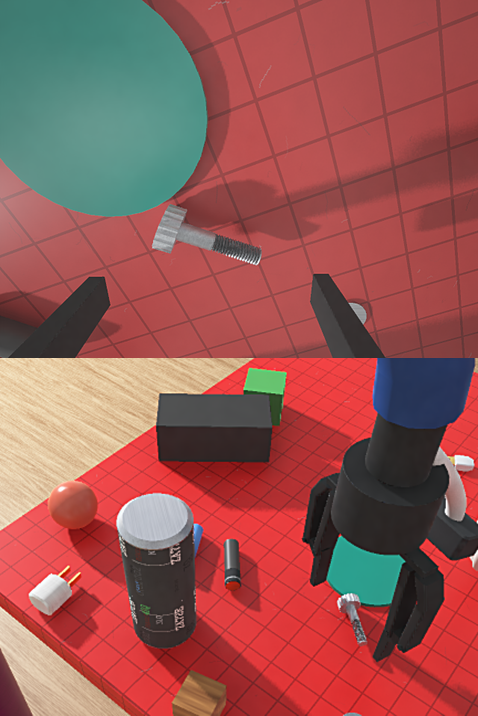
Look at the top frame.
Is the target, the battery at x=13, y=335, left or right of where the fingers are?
It's left for the battery at x=13, y=335.
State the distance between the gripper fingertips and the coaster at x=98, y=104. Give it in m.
roughly 0.083 metres
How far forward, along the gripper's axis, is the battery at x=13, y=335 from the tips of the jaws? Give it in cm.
Still 1.6 centimetres.
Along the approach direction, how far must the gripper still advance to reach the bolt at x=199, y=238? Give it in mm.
Approximately 12 millimetres.
